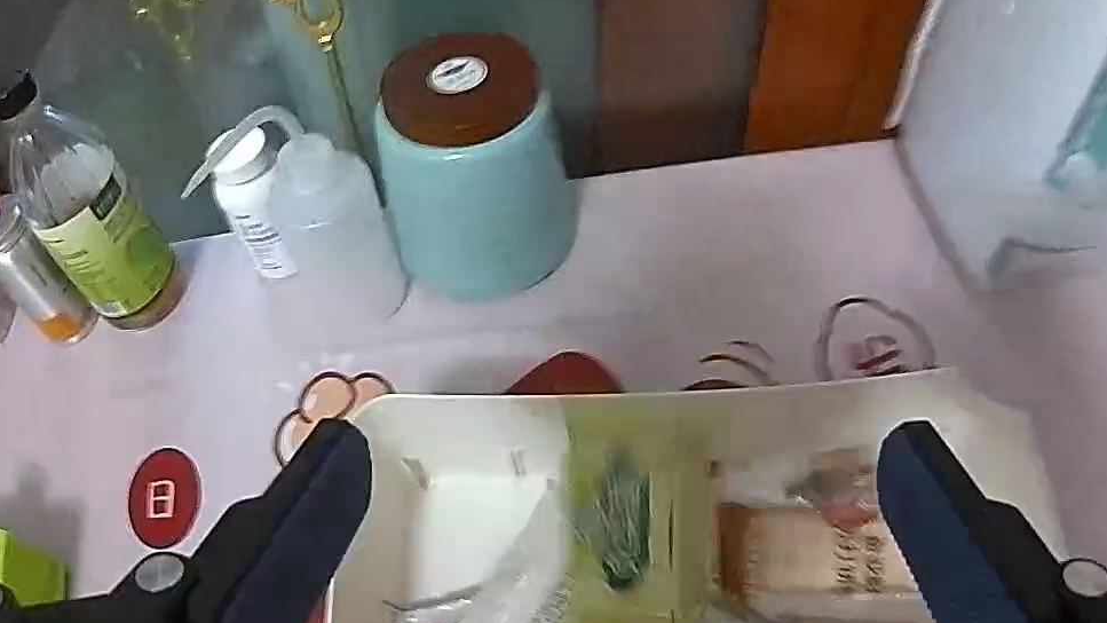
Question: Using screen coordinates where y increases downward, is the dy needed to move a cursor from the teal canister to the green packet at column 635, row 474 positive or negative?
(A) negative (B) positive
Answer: B

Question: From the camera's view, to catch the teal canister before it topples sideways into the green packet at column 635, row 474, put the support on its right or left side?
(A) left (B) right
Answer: B

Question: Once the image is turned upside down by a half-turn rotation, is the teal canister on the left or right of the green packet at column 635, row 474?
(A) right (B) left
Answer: A

